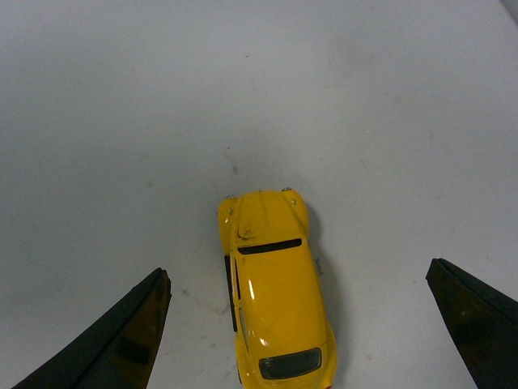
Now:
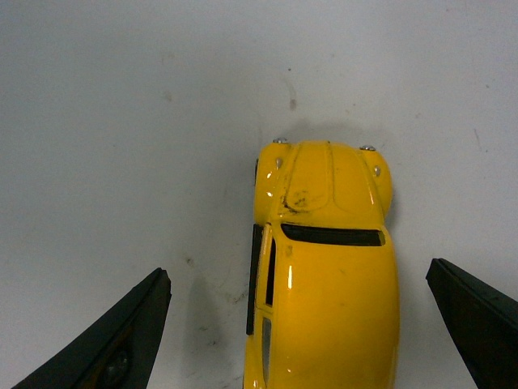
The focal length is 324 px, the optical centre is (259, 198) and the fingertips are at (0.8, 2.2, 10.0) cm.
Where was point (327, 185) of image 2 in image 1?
[262, 218]
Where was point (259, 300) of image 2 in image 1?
[235, 302]
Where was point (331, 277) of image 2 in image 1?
[272, 271]
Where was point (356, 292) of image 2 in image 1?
[289, 277]
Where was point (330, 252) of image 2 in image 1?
[269, 256]
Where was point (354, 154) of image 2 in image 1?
[278, 195]
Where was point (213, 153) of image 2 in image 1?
[187, 215]
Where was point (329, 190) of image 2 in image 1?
[264, 221]
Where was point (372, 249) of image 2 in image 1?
[294, 249]
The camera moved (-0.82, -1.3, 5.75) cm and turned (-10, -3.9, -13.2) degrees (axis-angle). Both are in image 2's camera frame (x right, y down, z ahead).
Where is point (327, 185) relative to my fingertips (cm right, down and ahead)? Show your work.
Same point in image 1: (262, 218)
Lens distortion: small
Corrected for the turn = (262, 218) rotated by (10, 3.9, 13.2) degrees = (286, 164)
Disparity in x = 286 - 327 = -41 px
Pixels from centre = 286 - 259 = 27 px
Depth = (focal length * move right - pixels from centre * move ahead) / disparity = (324 * (-0.82) - 27 * 5.75) / (-41) = (-265.68 - 155.25) / (-41) = -420.93 / (-41) = 10.3 cm
Right of the camera = (x - centre x) * depth / focal length = (327 - 259) * 10.3 / 324 = 2.2 cm
Down from the camera = (y - centre y) * depth / focal length = (185 - 198) * 10.3 / 324 = -0.4 cm
From the fingertips = (right, down, depth) - fingertips = (2.2, -0.4, 10.3) - (0.8, 2.2, 10.0) = (1.4, -2.6, 0.3) cm
Between the fingers? no
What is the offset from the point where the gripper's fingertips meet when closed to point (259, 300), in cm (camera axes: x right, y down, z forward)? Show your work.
Same point in image 1: (235, 302)
Lens distortion: small
Corrected for the turn = (235, 302) rotated by (10, 3.9, 13.2) degrees = (242, 237)
Disparity in y = 237 - 300 = -63 px
Pixels from centre = 237 - 198 = 39 px
Depth = (focal length * move down - pixels from centre * move ahead) / disparity = (324 * (-1.3) - 39 * 5.75) / (-63) = (-421.2 - 224.25) / (-63) = -645.45 / (-63) = 10.2 cm
Right of the camera = (x - centre x) * depth / focal length = (259 - 259) * 10.2 / 324 = 0.0 cm
Down from the camera = (y - centre y) * depth / focal length = (300 - 198) * 10.2 / 324 = 3.2 cm
From the fingertips = (right, down, depth) - fingertips = (0.0, 3.2, 10.2) - (0.8, 2.2, 10.0) = (-0.8, 1.0, 0.2) cm
Between the fingers? yes
